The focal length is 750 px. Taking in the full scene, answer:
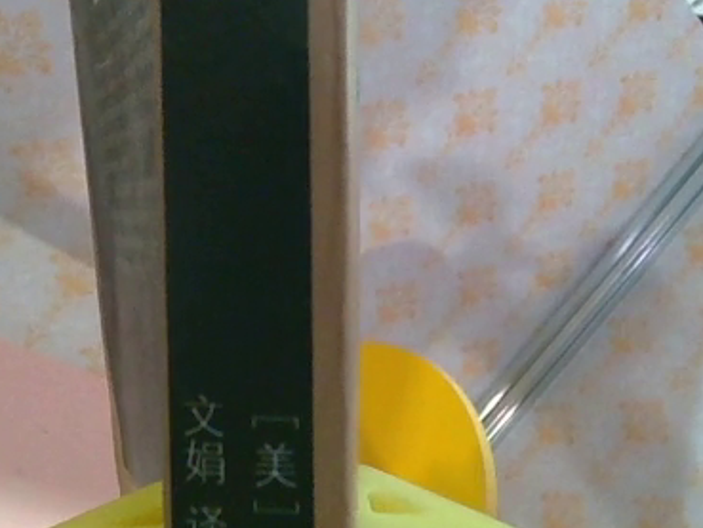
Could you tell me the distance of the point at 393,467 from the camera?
451 mm

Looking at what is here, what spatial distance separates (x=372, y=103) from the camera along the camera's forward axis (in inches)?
25.12

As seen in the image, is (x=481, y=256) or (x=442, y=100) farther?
(x=481, y=256)

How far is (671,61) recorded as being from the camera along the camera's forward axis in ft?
2.497

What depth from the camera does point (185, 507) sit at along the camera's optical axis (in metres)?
0.053

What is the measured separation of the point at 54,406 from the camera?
0.381 m

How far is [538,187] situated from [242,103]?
0.741 m

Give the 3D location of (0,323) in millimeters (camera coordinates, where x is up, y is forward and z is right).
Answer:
(-48, 576, -281)

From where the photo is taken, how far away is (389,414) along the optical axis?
18.37 inches

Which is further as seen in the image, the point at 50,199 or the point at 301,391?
the point at 50,199

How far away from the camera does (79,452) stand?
36.6 centimetres

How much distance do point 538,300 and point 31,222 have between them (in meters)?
0.534

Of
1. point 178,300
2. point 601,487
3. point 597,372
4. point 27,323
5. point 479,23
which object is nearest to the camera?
point 178,300

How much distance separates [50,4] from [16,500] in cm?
33.8

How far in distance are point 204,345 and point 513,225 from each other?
74.4 centimetres

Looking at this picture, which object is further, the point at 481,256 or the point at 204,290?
the point at 481,256

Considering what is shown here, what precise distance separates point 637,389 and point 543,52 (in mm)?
352

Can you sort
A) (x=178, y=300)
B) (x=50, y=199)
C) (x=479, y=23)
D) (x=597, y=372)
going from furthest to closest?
(x=597, y=372) → (x=479, y=23) → (x=50, y=199) → (x=178, y=300)

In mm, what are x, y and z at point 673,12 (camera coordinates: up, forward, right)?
(240, 733, 304)

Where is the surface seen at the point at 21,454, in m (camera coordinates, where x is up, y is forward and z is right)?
(-0.088, 0.333, -0.151)

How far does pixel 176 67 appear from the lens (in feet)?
0.166

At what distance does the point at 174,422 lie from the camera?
0.053 metres
